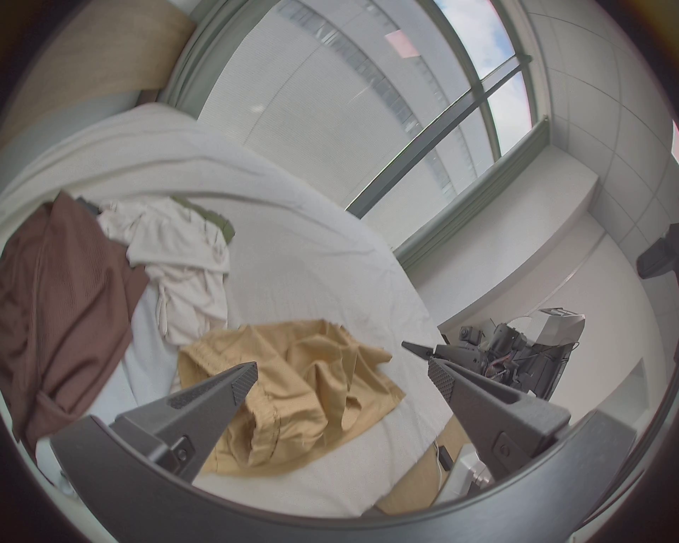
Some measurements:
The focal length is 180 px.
Input: What distance is the point at 273,126 from the camera at? Measure in centimetres.
Output: 90cm or so.
Input: Quick one: the point at 481,288 or the point at 260,284, which is farther out from the camera?
Output: That's the point at 481,288.
Input: Need the closer of the point at 201,265 and the point at 430,205 to the camera.
Output: The point at 201,265 sits closer.
